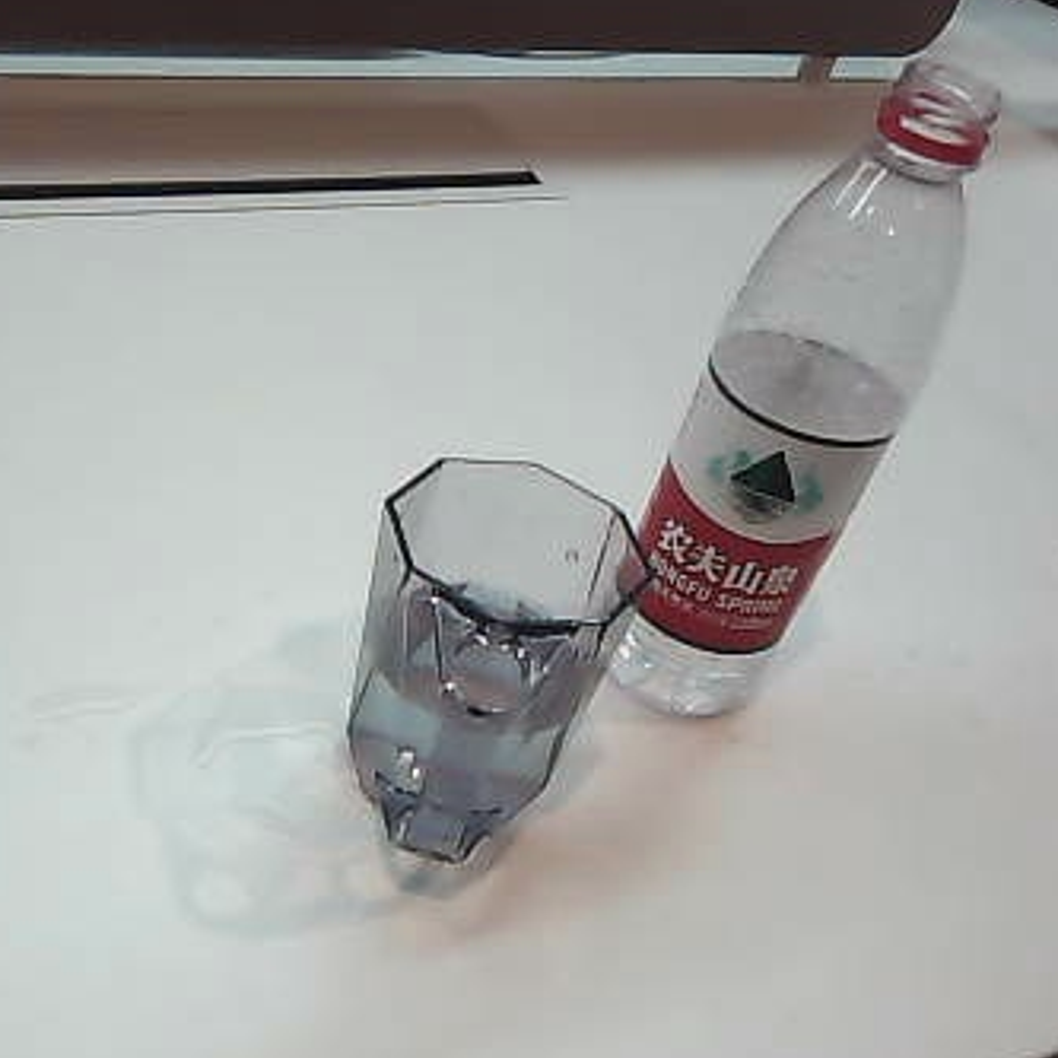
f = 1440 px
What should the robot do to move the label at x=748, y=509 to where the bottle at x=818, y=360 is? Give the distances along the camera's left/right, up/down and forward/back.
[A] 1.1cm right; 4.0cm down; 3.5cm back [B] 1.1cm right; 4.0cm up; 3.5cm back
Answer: B
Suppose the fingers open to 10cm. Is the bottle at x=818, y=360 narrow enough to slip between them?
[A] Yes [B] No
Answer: A
